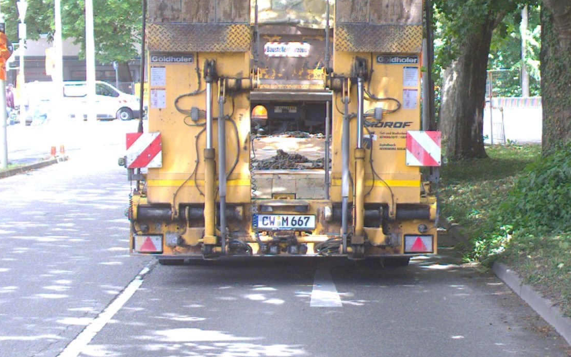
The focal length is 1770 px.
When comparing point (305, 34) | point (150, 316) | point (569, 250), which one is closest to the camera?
point (150, 316)

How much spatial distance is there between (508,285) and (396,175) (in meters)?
1.45

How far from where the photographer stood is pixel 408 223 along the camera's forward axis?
1407cm

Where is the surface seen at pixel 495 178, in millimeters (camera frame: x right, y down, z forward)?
(3245, 4, 27159)

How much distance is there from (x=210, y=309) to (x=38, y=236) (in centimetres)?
687

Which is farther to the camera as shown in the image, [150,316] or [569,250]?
[569,250]

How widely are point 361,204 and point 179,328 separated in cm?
254

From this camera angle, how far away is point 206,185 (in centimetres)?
1408

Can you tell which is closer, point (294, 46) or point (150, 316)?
point (150, 316)

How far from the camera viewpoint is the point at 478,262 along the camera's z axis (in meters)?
16.7

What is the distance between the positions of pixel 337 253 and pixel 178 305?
1374mm

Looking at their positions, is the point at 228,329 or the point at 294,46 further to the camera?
the point at 294,46

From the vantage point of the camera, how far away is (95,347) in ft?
35.9

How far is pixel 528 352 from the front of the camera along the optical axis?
10.8 m

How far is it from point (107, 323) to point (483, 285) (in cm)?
377

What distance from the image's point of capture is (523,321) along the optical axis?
1249cm

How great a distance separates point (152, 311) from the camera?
13.1m

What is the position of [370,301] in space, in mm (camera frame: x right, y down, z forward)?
(658, 941, 13655)

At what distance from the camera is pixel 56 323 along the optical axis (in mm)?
12134

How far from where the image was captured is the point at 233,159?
13.9 metres

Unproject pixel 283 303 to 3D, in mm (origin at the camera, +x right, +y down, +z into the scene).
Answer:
(-14, 949, 13543)

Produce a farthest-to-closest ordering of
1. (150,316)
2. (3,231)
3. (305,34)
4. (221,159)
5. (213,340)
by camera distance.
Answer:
(305,34) > (3,231) > (221,159) > (150,316) > (213,340)

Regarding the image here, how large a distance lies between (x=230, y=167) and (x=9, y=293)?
1997 mm
